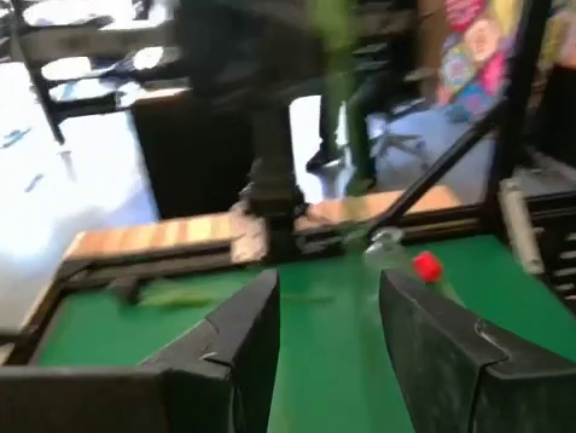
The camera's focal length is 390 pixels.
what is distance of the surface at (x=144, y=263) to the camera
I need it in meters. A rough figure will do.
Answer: 0.67 m from the camera.
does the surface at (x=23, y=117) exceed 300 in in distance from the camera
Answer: no
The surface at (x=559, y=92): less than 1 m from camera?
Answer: no
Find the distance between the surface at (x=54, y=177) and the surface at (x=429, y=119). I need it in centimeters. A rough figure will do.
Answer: Around 323 cm, point to point.
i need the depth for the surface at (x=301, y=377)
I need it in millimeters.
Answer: 464 mm.
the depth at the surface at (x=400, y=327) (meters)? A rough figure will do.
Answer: About 0.09 m.
